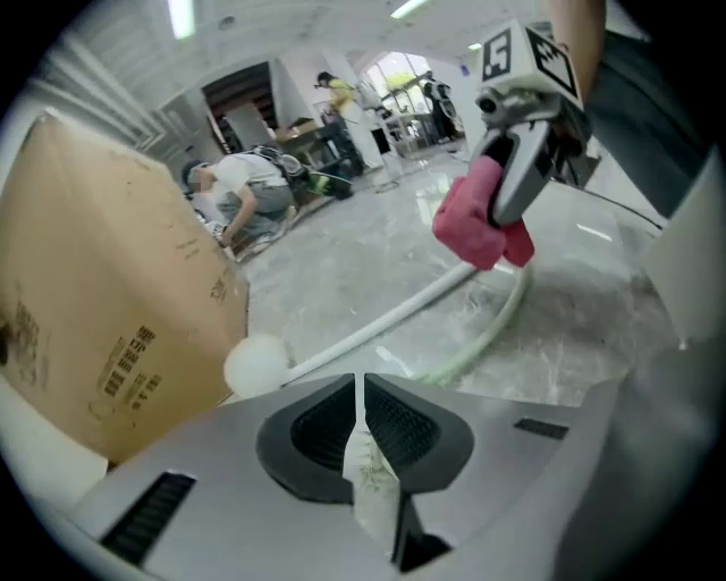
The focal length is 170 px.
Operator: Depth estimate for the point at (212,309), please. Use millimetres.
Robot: About 282 mm.
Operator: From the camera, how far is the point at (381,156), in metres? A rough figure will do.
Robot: About 2.20 m.
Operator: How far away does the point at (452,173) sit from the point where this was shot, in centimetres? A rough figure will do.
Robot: About 72 cm.
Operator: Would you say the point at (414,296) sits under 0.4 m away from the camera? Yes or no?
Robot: Yes.
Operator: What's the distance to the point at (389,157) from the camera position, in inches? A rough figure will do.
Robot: About 86 in.
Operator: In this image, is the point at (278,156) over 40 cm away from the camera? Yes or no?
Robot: Yes.
